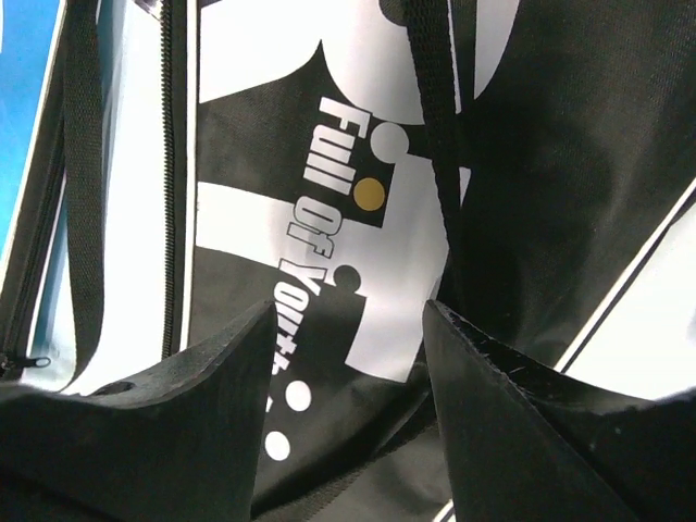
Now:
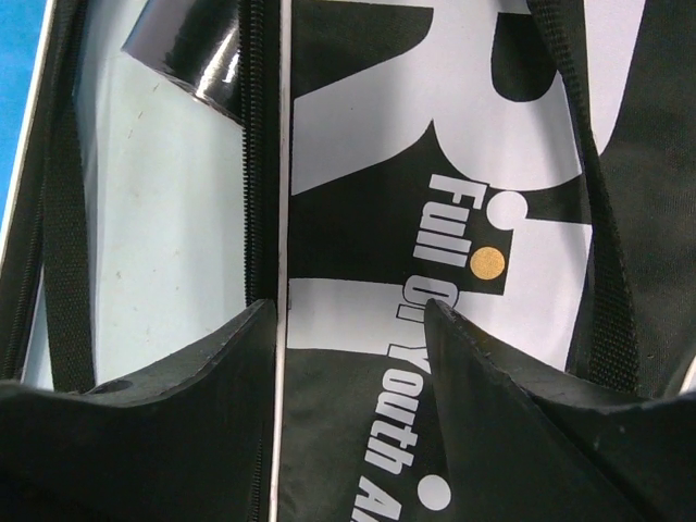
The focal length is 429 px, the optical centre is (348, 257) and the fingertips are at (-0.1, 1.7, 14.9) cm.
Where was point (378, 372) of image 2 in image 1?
[271, 282]
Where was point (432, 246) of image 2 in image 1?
[320, 169]
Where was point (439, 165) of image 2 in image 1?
[328, 89]
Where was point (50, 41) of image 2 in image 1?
out of view
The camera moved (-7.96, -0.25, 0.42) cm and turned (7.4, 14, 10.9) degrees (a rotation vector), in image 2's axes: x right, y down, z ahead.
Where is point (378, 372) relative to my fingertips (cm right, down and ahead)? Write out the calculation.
Same point in image 1: (271, 282)
Lens distortion: small
Without the rotation = (271, 282) rotated by (-7.4, -14, -10.9) degrees = (166, 369)
Shift in x = 166 - 378 = -212 px
Pixels from centre = 166 - 348 = -182 px
Depth = (focal length * move right - pixels from centre * move ahead) / shift = (429 * (-7.96) - (-182) * 0.42) / (-212) = (-3414.84 - (-76.44)) / (-212) = -3338.4 / (-212) = 15.7 cm
Right of the camera = (x - centre x) * depth / focal length = (378 - 348) * 15.7 / 429 = 1.1 cm
Down from the camera = (y - centre y) * depth / focal length = (372 - 257) * 15.7 / 429 = 4.2 cm
Offset = (right, down, depth) - fingertips = (1.1, 4.2, 15.7) - (-0.1, 1.7, 14.9) = (1.2, 2.5, 0.8) cm
Between the fingers? no
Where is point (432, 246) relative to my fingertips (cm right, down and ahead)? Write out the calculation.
Same point in image 1: (320, 169)
Lens distortion: small
Without the rotation = (320, 169) rotated by (-7.4, -14, -10.9) degrees = (201, 240)
Shift in x = 201 - 432 = -231 px
Pixels from centre = 201 - 348 = -147 px
Depth = (focal length * move right - pixels from centre * move ahead) / shift = (429 * (-7.96) - (-147) * 0.42) / (-231) = (-3414.84 - (-61.74)) / (-231) = -3353.1 / (-231) = 14.5 cm
Right of the camera = (x - centre x) * depth / focal length = (432 - 348) * 14.5 / 429 = 2.8 cm
Down from the camera = (y - centre y) * depth / focal length = (246 - 257) * 14.5 / 429 = -0.4 cm
Offset = (right, down, depth) - fingertips = (2.8, -0.4, 14.5) - (-0.1, 1.7, 14.9) = (2.9, -2.1, -0.4) cm
Between the fingers? maybe
